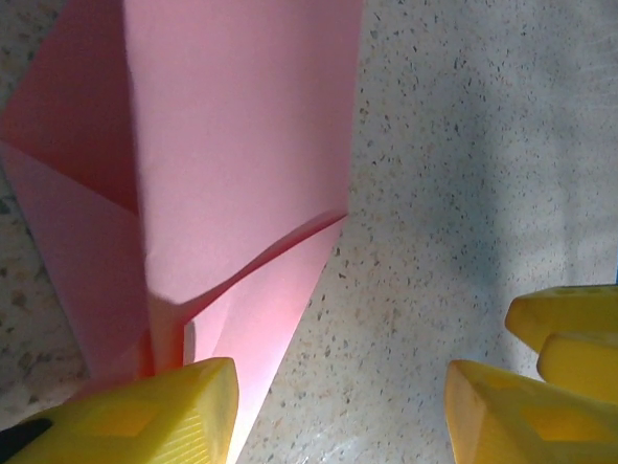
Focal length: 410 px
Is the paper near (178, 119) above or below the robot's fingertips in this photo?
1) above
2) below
1
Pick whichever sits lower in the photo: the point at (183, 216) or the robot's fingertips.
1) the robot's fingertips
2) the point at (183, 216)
1
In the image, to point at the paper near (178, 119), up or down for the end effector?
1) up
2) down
1
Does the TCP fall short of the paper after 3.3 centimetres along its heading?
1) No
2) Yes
1
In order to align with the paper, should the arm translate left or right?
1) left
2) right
1
